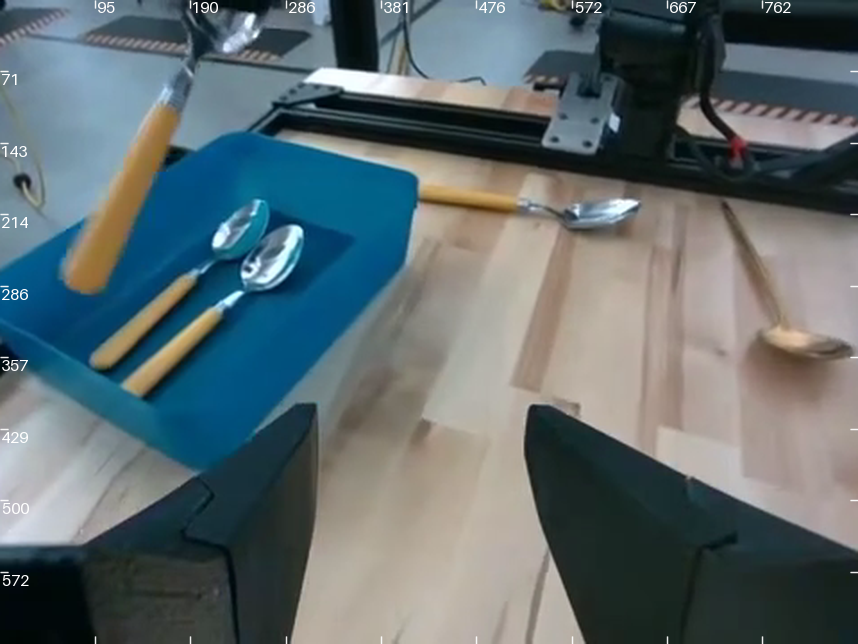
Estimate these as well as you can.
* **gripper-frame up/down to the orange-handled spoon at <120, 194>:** up: 2.2 cm
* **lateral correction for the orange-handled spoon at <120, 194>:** left
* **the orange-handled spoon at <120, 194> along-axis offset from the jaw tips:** 17.7 cm
